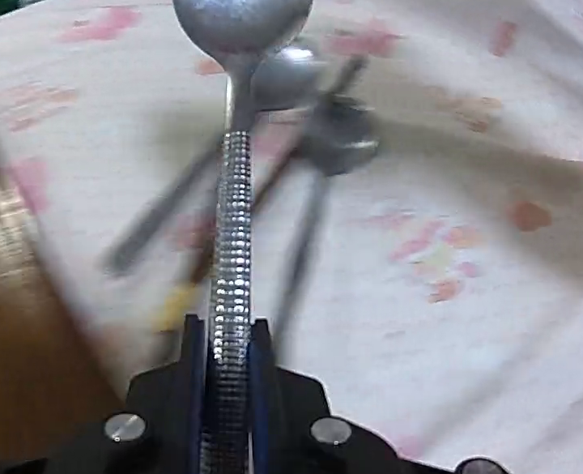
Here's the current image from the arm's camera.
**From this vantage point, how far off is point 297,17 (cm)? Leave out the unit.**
15.5

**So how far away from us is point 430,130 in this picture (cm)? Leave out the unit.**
28.6

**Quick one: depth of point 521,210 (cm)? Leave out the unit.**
24.9

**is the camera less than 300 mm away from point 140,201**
Yep.

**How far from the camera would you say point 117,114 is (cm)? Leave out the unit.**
27.2

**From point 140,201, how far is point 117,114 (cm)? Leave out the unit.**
7.5

